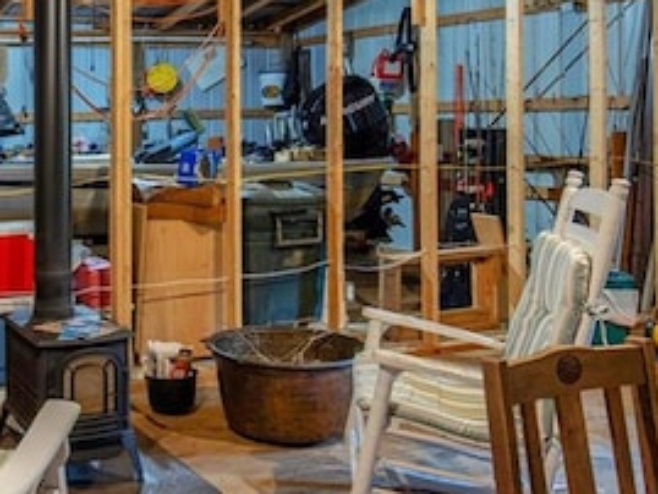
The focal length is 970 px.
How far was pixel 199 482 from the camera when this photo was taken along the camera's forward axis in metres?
3.64

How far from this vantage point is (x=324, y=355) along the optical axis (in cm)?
431

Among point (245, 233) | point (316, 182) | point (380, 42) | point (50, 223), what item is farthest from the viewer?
point (380, 42)

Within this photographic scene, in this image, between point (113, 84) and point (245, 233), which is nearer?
point (113, 84)

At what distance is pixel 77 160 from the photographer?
644cm

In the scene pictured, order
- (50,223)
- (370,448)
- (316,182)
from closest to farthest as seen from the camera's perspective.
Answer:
(370,448)
(50,223)
(316,182)

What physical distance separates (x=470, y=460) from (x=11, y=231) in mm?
2652

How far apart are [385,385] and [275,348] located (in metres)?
1.33

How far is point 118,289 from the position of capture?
15.6 ft

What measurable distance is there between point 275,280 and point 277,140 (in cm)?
419

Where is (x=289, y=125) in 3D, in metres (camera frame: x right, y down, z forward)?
(-0.41, -1.26, 9.93)

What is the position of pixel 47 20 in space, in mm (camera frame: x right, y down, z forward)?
(-1130, -906, 3739)

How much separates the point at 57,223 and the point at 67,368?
64cm

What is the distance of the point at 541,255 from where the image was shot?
326 centimetres

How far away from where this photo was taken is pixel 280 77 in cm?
1078

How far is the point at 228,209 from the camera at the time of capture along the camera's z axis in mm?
5055

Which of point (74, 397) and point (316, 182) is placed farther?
point (316, 182)

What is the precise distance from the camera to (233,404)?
161 inches

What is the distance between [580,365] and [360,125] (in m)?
4.94

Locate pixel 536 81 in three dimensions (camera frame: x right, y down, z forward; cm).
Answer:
(170, -137, 804)

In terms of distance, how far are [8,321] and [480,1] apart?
5834 millimetres

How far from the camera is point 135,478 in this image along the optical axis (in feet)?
12.0

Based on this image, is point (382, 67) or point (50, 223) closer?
point (50, 223)
